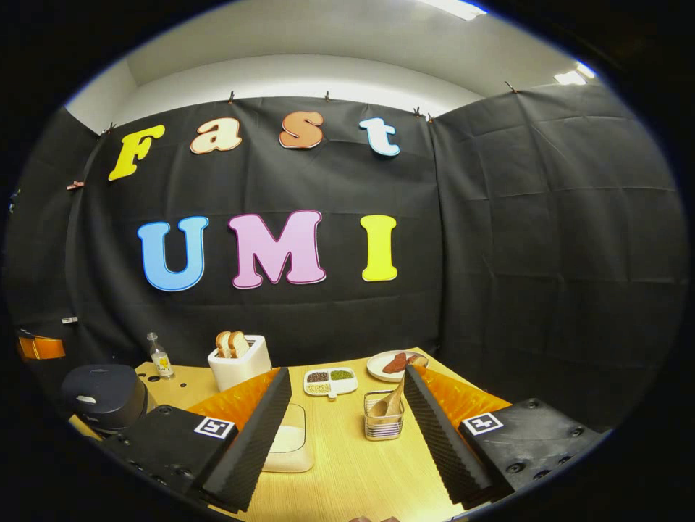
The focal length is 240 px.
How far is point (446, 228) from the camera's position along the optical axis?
3.708ft

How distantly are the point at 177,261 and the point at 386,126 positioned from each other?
1253 mm

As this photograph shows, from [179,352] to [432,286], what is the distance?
3.988ft

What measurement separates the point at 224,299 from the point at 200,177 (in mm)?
562

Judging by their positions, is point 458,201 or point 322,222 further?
point 458,201

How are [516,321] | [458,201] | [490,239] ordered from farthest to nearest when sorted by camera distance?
[458,201] → [490,239] → [516,321]

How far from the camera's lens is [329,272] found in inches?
35.88

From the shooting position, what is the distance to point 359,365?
0.739 meters

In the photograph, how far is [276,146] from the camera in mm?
846

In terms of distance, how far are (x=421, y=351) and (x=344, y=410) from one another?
1.539 feet

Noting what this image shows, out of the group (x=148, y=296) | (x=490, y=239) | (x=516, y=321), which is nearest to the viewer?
(x=148, y=296)

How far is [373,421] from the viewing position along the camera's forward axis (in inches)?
13.60

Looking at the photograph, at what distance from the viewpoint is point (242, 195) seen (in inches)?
31.41

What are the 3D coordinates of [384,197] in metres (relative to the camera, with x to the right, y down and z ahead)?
(0.168, -0.331, 1.021)

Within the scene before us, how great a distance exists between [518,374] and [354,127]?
1.574m

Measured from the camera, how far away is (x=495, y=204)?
3.068ft

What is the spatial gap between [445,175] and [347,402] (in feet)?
4.349

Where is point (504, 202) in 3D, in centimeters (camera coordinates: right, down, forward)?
(75.8, -32.4, 89.3)

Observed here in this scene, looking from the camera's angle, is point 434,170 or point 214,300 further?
point 434,170

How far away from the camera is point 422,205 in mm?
1102

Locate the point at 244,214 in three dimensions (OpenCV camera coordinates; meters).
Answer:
(-0.388, -0.199, 0.798)

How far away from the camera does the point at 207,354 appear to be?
732mm
